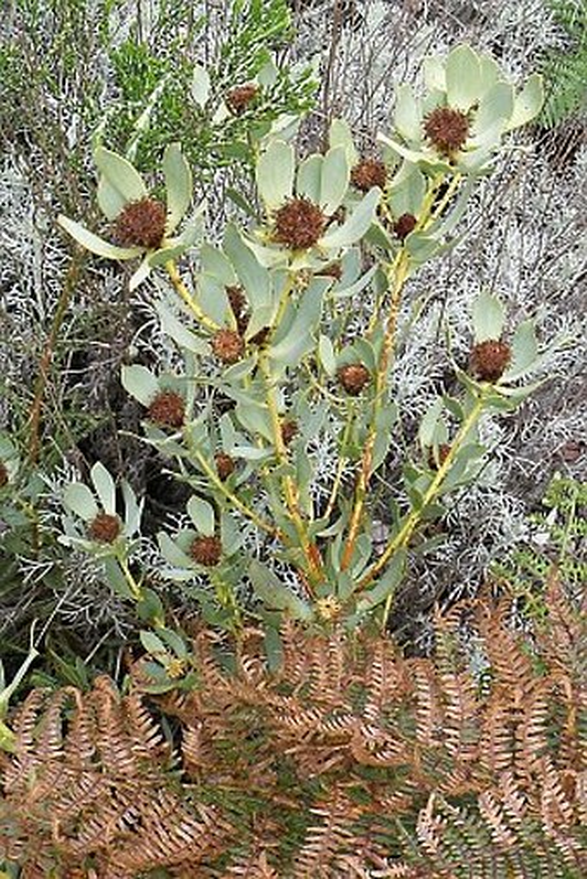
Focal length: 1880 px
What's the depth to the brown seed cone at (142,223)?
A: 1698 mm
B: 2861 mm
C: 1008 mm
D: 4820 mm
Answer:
C
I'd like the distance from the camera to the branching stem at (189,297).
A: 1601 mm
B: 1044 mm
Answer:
B
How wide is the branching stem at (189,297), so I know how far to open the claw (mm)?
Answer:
6 mm
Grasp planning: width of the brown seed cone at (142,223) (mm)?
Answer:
27 mm
